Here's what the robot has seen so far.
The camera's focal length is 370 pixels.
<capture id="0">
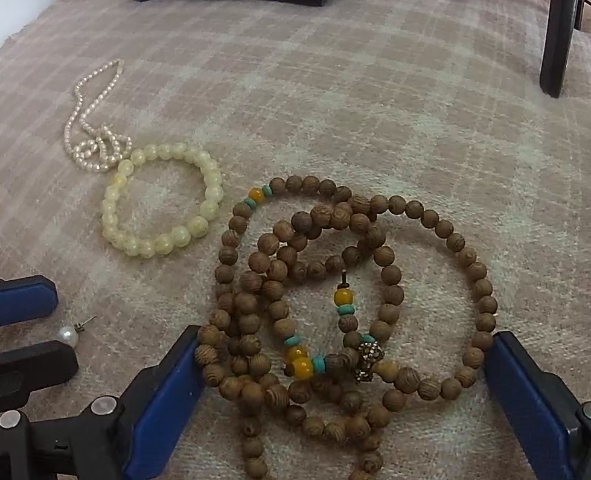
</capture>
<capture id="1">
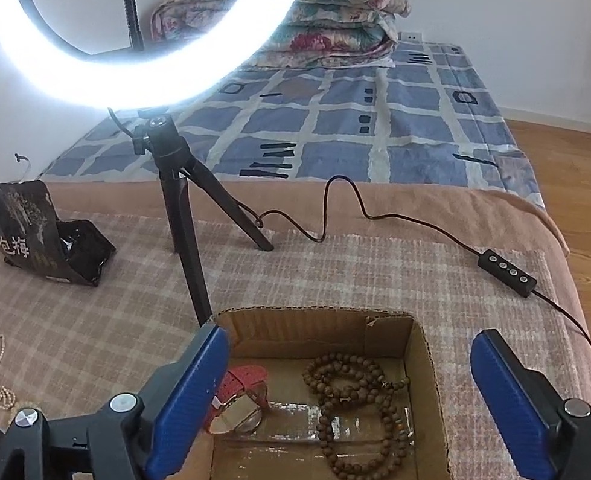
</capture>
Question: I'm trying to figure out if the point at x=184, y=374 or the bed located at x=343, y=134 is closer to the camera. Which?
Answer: The point at x=184, y=374

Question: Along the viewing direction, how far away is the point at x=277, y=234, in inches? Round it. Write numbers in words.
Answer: Seventeen inches

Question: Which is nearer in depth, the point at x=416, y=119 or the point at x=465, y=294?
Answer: The point at x=465, y=294

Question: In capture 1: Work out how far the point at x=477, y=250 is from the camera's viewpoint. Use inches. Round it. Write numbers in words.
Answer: Fifteen inches

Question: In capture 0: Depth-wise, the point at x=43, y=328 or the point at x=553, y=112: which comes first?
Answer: The point at x=43, y=328

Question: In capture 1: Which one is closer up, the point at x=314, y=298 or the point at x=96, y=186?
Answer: The point at x=314, y=298

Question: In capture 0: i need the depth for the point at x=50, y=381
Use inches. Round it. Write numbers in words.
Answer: Four inches

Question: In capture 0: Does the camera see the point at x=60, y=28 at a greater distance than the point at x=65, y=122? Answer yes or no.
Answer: Yes

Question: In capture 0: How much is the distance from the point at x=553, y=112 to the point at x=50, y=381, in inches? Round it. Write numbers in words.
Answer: Ten inches

